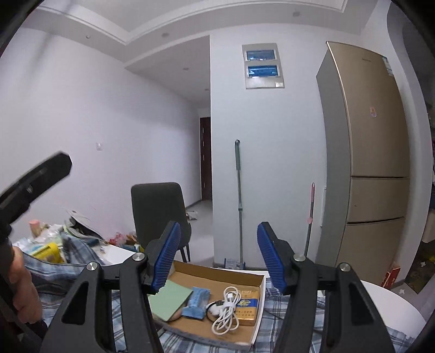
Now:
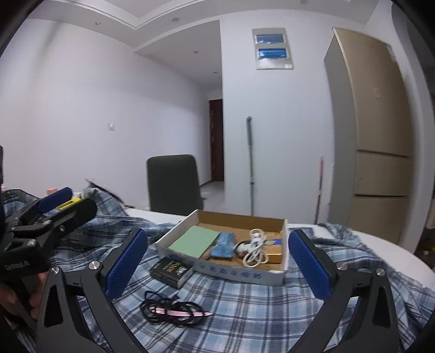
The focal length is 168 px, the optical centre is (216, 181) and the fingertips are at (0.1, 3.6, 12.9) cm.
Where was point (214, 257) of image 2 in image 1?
[185, 316]
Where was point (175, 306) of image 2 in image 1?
out of view
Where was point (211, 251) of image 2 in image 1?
[182, 311]
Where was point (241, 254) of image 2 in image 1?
[212, 317]
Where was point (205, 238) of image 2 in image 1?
[177, 297]
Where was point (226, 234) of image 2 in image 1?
[199, 293]
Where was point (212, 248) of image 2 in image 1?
[183, 309]
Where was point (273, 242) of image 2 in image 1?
[247, 303]
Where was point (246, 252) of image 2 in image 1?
[217, 316]
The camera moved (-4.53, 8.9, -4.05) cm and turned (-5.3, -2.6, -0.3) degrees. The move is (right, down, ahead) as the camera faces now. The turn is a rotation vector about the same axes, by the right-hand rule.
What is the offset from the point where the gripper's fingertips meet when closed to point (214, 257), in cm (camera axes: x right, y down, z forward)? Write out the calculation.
Match in image 1: (185, 316)
Lens distortion: too large to triangulate
Estimated depth: about 31.6 cm
Right of the camera: about -0.5 cm
Down from the camera: about 15.5 cm
Offset = (right, down, depth) - fingertips = (-0.5, 15.5, 31.6) - (0.1, 3.6, 12.9) = (-0.6, 11.9, 18.7) cm
Between the fingers? no
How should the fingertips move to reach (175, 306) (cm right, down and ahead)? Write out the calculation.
Match in image 1: out of view, so can't triangulate
Estimated depth: about 18.1 cm
Right of the camera: about -5.8 cm
Down from the camera: about 17.6 cm
Offset = (right, down, depth) - fingertips = (-5.8, 17.6, 18.1) - (0.1, 3.6, 12.9) = (-5.9, 14.0, 5.2) cm
Between the fingers? no
